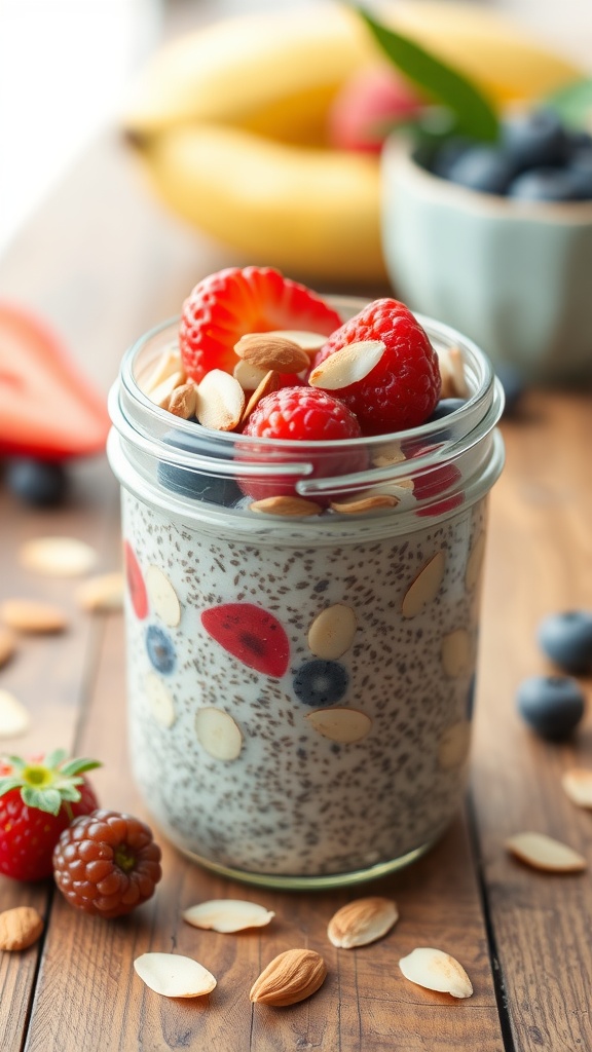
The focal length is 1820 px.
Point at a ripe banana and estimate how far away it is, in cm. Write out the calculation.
Position in the image: (273, 200)
Endpoints: (148, 149), (379, 239)
Size in the image = sqrt((379 - 148)^2 + (239 - 149)^2) = 248 px
Physical size ≈ 8.2 cm
Depth = focal length * physical size / size in the image = 1820 * 8.2 / 248 = 60.2 cm
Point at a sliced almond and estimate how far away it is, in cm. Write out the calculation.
Position in the image: (227, 915)
Endpoints: (181, 915), (273, 915)
Size in the image = 273 - 181 = 92 px
Physical size ≈ 1.7 cm
Depth = focal length * physical size / size in the image = 1820 * 1.7 / 92 = 33.6 cm
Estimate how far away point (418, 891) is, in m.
0.352
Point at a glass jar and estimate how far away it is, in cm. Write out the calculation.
Position in the image: (302, 631)
Endpoints: (298, 884), (336, 303)
Size in the image = sqrt((336 - 298)^2 + (884 - 303)^2) = 582 px
Physical size ≈ 10.6 cm
Depth = focal length * physical size / size in the image = 1820 * 10.6 / 582 = 33.1 cm
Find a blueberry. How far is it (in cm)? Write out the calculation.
Position in the image: (546, 185)
Endpoints: (508, 187), (581, 183)
Size in the image = sqrt((581 - 508)^2 + (187 - 183)^2) = 73 px
Physical size ≈ 2.1 cm
Depth = focal length * physical size / size in the image = 1820 * 2.1 / 73 = 52.4 cm
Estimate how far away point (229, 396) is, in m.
0.325
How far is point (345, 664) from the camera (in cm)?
32.6
